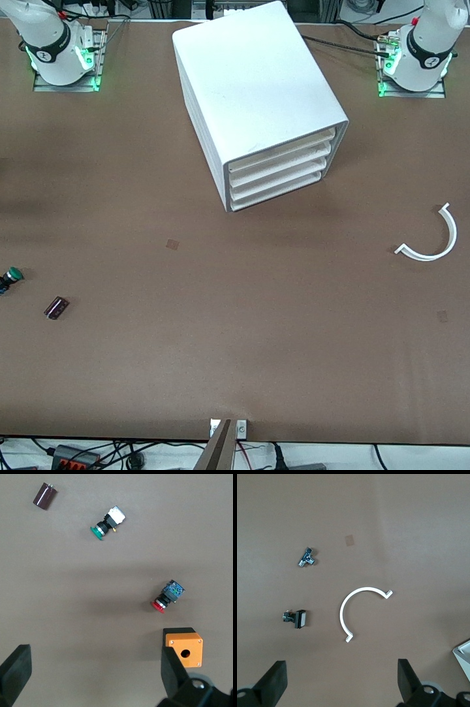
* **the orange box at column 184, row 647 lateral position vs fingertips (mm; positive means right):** 177
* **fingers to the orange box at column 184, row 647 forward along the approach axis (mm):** 325
